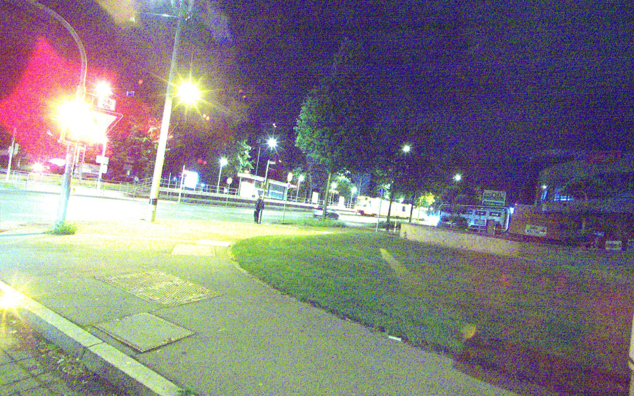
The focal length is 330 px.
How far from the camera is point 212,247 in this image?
8.61 m

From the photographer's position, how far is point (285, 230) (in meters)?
16.5

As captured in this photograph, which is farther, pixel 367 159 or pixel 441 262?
pixel 367 159

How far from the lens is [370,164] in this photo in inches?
994

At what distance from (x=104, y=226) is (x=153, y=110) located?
41034 millimetres

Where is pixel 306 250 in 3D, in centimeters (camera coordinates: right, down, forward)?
(-28, 99, 761)

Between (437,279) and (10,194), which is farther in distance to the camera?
(10,194)

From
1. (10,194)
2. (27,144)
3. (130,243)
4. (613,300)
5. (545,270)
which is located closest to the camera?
(613,300)

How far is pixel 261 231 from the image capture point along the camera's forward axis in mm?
14184

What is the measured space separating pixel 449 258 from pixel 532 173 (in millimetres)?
61100

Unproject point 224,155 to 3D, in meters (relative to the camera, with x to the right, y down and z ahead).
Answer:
(-15.92, -8.40, 54.95)

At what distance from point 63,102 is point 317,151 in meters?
39.5

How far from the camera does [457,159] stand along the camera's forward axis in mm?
58736

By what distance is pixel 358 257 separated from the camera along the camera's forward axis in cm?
673

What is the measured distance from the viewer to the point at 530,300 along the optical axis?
4.98 meters

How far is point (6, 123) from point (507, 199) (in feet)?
243

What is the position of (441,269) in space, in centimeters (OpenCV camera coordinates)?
(227, 111, 599)

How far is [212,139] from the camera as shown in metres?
56.8

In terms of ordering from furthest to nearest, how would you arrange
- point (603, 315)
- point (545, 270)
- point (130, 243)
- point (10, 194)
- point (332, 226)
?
point (332, 226)
point (10, 194)
point (130, 243)
point (545, 270)
point (603, 315)

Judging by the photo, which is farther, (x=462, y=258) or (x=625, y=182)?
(x=625, y=182)

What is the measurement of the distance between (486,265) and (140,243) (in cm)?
784

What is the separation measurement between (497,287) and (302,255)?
3.76 m

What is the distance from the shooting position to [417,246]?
7276 mm
